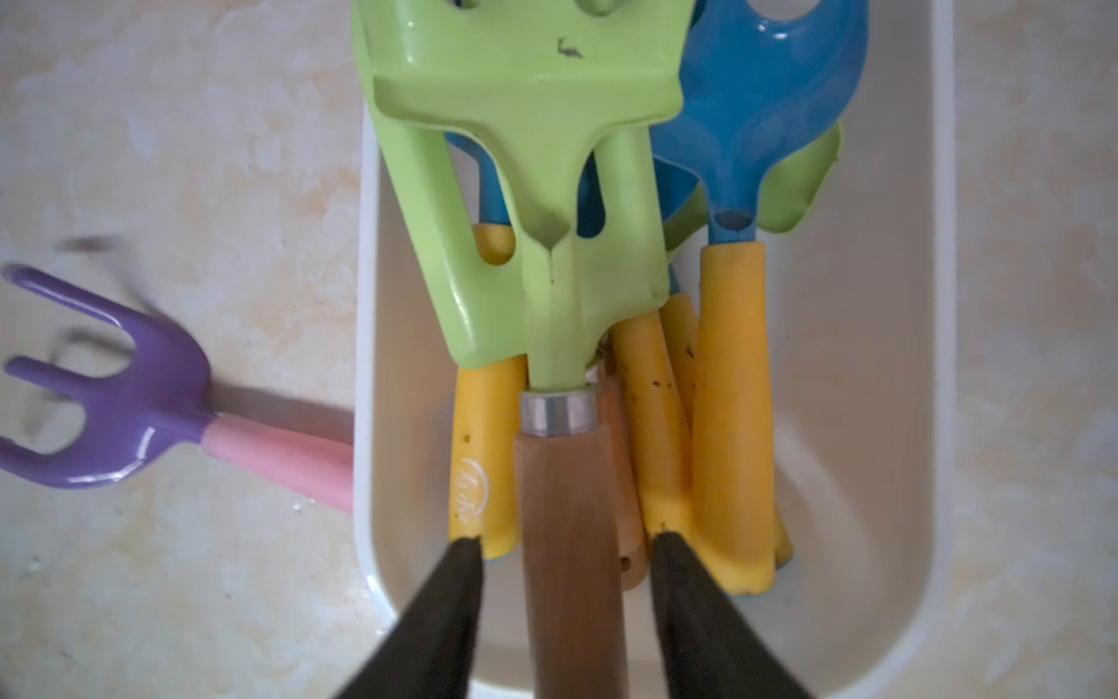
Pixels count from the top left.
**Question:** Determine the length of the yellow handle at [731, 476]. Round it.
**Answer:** 10 cm.

